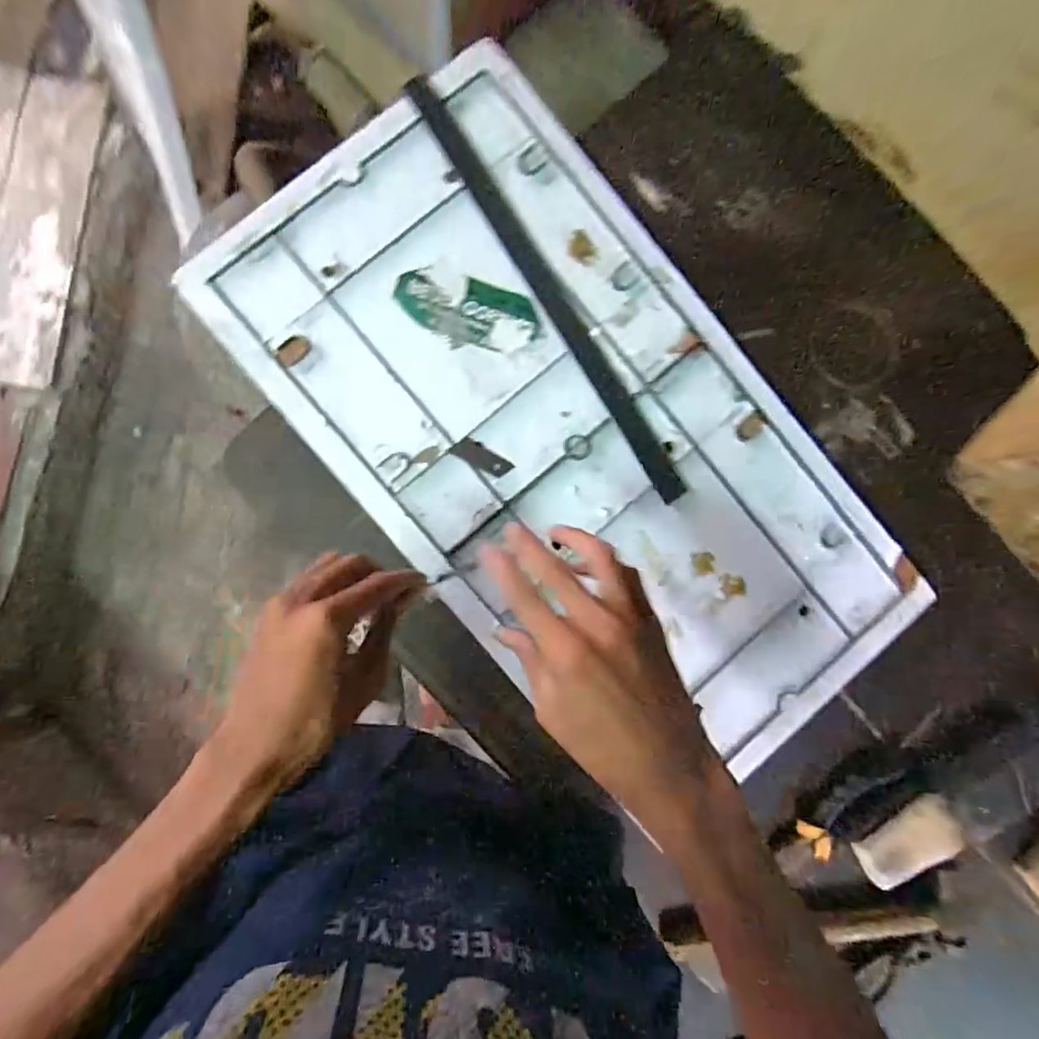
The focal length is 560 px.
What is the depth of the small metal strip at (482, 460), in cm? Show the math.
Opposite edges: (456, 443), (506, 474)
Physical size ≈ 4.9 cm
Size in pixels = √((506 - 456)² + (474 - 443)²) = 59 px
Distance from the camera = focal length × physical size / size in pixels = 560 × 4.9 / 59 = 46.5 cm
